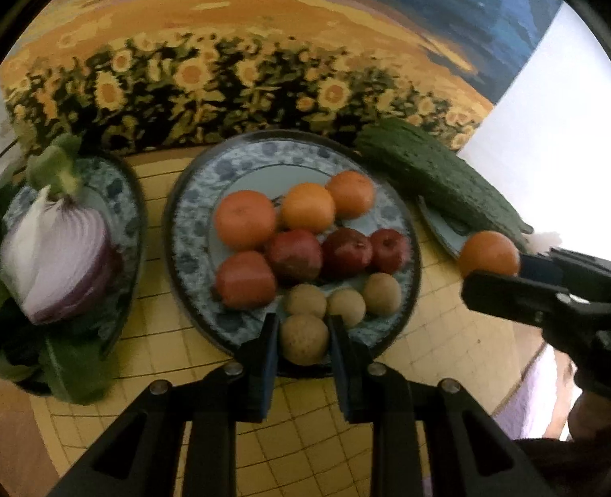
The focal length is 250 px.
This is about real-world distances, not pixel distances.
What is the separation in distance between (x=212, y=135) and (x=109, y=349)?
16.7 cm

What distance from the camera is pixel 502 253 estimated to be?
86 mm

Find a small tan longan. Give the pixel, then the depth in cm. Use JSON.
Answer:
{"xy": [304, 340], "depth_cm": 10.1}

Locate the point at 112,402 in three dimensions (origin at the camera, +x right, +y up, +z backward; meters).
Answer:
(-0.110, -0.087, -0.087)

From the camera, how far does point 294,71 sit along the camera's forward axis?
0.14 meters

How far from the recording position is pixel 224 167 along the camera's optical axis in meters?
0.16

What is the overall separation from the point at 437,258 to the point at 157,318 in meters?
0.23

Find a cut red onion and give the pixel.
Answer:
[62, 254]

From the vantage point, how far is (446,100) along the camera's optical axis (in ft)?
0.63

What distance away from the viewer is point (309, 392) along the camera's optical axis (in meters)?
0.13

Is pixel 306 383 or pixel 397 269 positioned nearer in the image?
pixel 306 383

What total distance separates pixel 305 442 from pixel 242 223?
0.434 feet

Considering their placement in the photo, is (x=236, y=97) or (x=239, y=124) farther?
(x=239, y=124)

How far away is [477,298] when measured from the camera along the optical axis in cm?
8.6

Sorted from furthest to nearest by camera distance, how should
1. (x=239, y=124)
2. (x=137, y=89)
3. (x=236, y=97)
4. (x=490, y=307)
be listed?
(x=239, y=124)
(x=236, y=97)
(x=137, y=89)
(x=490, y=307)

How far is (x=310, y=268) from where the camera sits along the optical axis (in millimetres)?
127

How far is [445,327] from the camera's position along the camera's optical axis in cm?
17.7

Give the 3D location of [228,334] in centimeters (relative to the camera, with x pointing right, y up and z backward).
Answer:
(-3.9, -4.3, -11.5)

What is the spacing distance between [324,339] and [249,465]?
0.09 m
